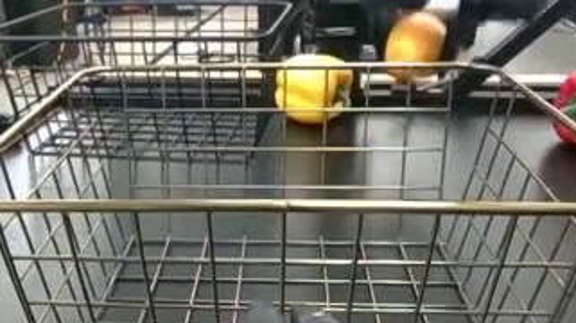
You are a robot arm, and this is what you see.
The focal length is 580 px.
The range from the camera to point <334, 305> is 13.7 in.
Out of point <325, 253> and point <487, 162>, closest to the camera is point <325, 253>.
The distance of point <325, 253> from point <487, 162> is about 9.1 in.
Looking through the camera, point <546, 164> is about 22.7 in away.
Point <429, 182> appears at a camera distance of 20.5 in.
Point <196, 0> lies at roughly 42.8 in from the camera.
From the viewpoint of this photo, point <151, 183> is 20.3 in away.
